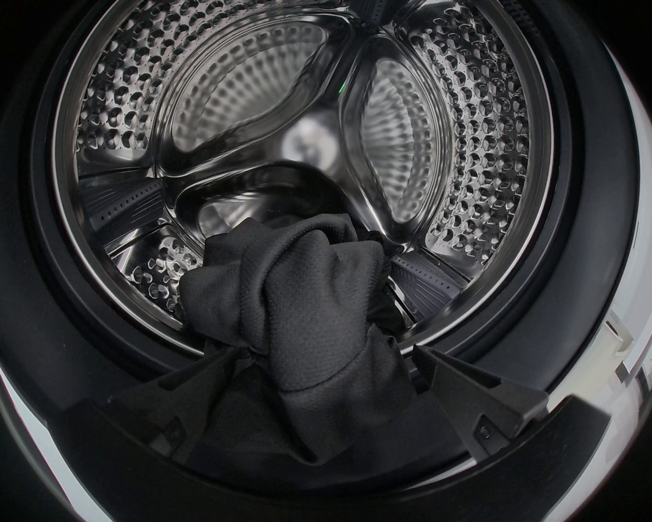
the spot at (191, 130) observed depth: 19.1cm
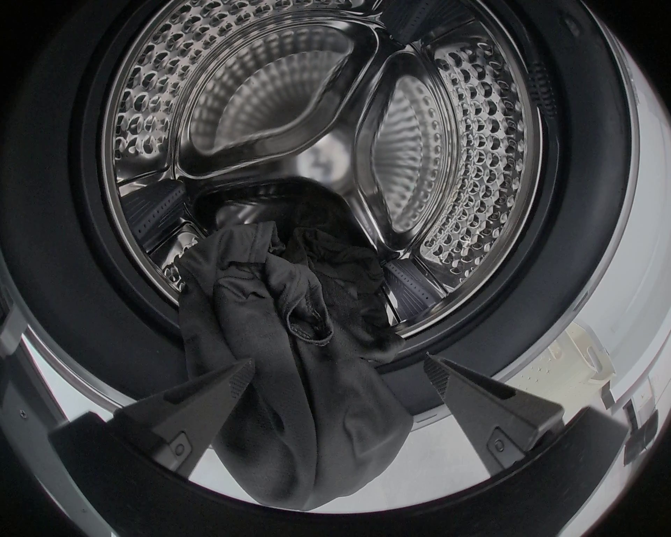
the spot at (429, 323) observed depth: 16.1cm
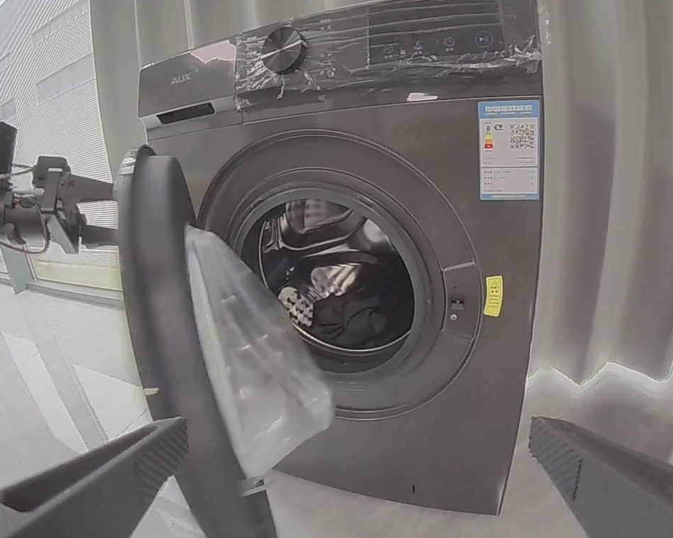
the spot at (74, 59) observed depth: 128.6cm
